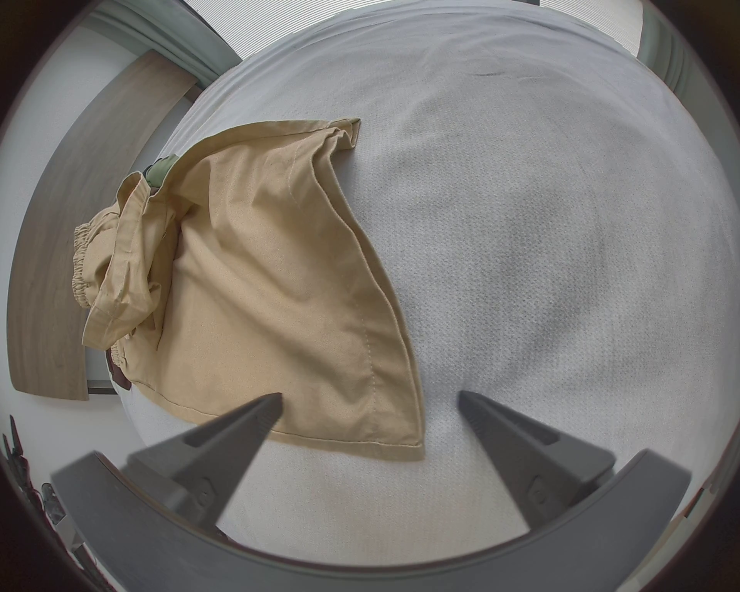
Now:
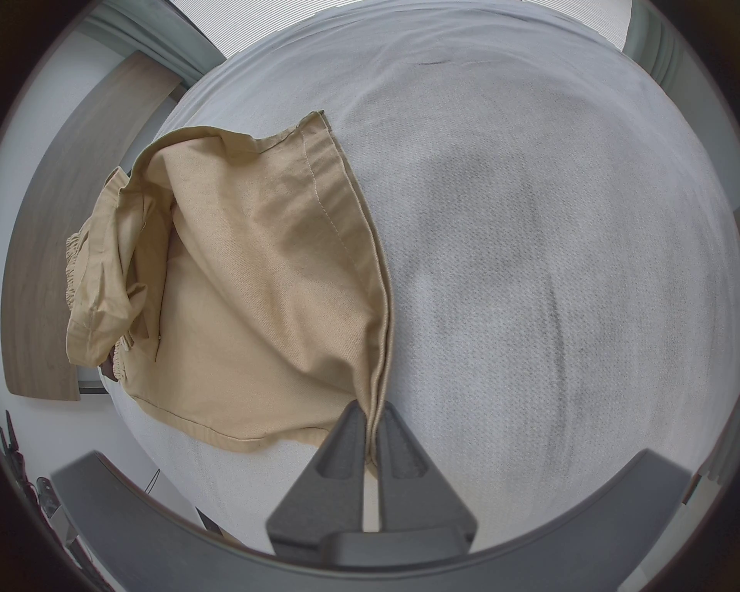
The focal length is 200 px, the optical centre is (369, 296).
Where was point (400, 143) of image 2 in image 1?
[473, 165]
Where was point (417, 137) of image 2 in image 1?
[491, 160]
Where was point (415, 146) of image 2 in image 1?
[490, 170]
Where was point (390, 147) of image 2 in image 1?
[463, 168]
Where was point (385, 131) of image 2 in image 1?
[454, 148]
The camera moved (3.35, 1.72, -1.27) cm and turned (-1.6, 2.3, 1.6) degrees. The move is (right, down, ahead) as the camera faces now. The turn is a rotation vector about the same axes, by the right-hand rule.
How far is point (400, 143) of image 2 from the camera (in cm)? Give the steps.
Same point in image 1: (473, 165)
Lens distortion: too large to triangulate
Estimated depth ~ 10.5 cm
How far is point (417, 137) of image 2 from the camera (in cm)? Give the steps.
Same point in image 1: (491, 160)
Lens distortion: too large to triangulate
Estimated depth ~ 10.2 cm
